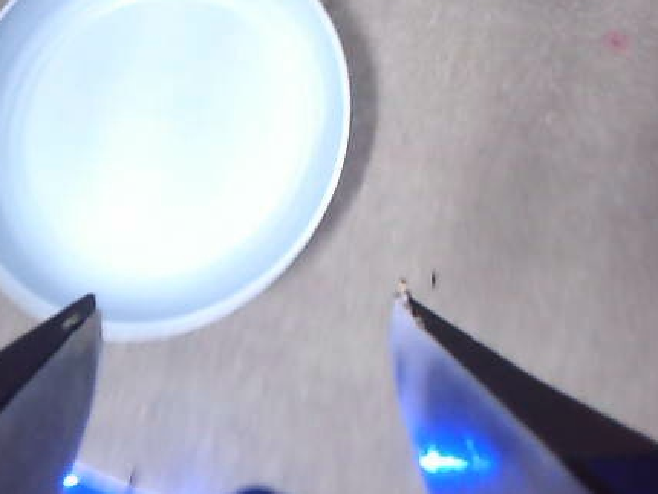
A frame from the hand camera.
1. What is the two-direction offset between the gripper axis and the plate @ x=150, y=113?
left 4.9 cm and down 2.4 cm
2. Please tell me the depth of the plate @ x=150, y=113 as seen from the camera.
around 35.2 cm
